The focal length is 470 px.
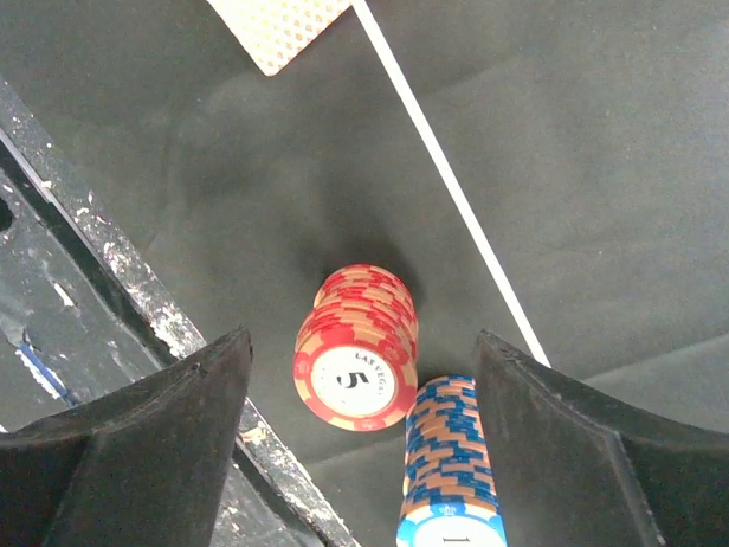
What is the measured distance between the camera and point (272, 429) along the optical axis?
0.748 ft

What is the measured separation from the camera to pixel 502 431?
0.376ft

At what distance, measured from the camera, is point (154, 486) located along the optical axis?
0.081 m

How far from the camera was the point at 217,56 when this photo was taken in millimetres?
161

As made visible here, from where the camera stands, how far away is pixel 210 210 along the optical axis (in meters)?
0.186

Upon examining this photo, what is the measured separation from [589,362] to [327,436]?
12.4cm

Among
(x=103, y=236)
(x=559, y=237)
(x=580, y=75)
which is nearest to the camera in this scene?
(x=580, y=75)

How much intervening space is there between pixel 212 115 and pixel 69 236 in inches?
4.04

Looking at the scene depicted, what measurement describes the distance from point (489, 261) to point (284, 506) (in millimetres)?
193

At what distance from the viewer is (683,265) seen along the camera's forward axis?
16.4 centimetres

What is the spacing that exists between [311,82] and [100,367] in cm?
18.2

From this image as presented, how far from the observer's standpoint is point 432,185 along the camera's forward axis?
0.167 metres

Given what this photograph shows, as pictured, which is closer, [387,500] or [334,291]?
[334,291]

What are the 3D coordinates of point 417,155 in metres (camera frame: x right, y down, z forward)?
(0.018, -0.041, 0.164)

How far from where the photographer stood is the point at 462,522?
0.140 m

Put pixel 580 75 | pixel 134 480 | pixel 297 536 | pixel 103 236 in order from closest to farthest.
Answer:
pixel 134 480
pixel 580 75
pixel 103 236
pixel 297 536

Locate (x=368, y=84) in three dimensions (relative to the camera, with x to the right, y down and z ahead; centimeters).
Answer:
(0.1, -6.4, 15.7)

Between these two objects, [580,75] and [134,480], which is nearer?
[134,480]

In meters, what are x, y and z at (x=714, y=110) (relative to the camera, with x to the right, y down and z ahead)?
(0.109, -0.051, 0.143)

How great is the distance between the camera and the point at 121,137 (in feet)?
0.590

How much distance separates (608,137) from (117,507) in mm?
164

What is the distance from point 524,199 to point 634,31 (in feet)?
0.191
